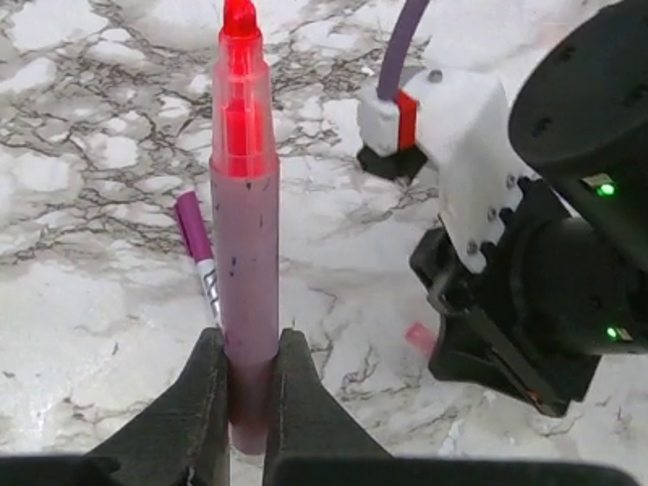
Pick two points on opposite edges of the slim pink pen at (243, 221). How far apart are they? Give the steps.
Physical size ≈ 1.0 cm
Endpoints: (215, 224), (278, 219)
Apparent size = √((278 − 215)² + (224 − 219)²) = 63 px
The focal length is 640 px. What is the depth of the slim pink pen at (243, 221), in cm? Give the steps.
Depth = focal length × physical size ÷ apparent size = 640 × 1.0 ÷ 63 = 10.2 cm
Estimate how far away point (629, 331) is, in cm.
22.4
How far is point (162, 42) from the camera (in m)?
0.405
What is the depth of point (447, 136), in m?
0.236
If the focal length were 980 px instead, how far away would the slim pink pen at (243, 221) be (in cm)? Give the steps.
Depth = focal length × physical size ÷ apparent size = 980 × 1.0 ÷ 63 = 15.6 cm
